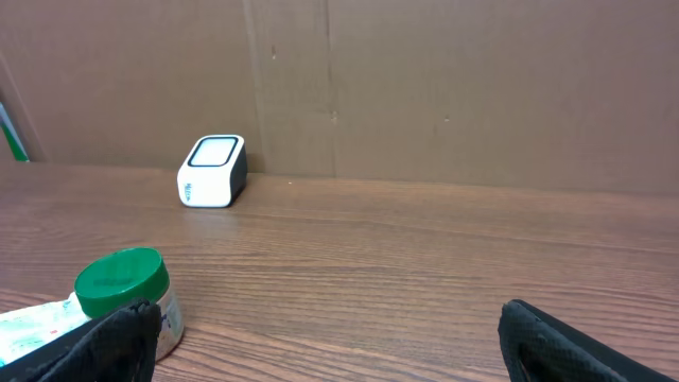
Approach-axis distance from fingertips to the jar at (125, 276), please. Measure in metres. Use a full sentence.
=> Along the tool axis, the jar at (125, 276) sits beyond the tool tip by 0.151 metres.
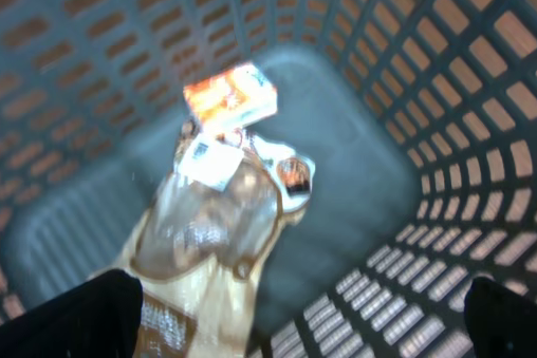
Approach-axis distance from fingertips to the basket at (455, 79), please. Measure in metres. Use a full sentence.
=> Along the tool axis, the basket at (455, 79) sits beyond the tool tip by 0.167 metres.
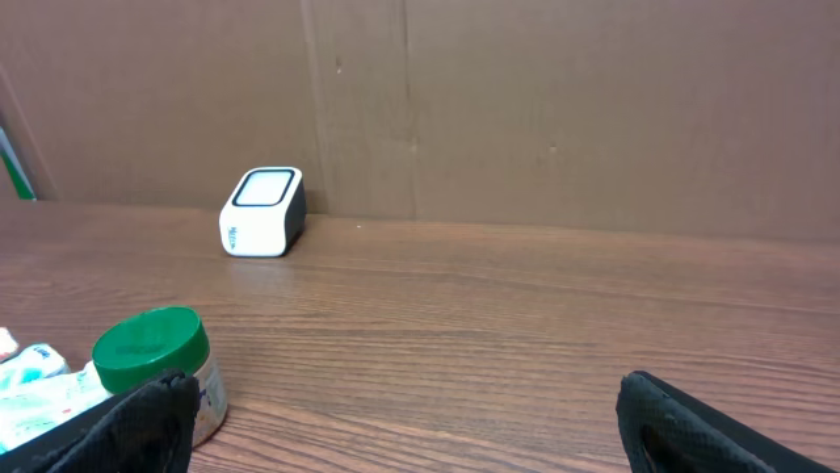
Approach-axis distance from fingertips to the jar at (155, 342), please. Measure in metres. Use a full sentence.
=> Along the tool axis, the jar at (155, 342) sits beyond the tool tip by 0.151 metres.
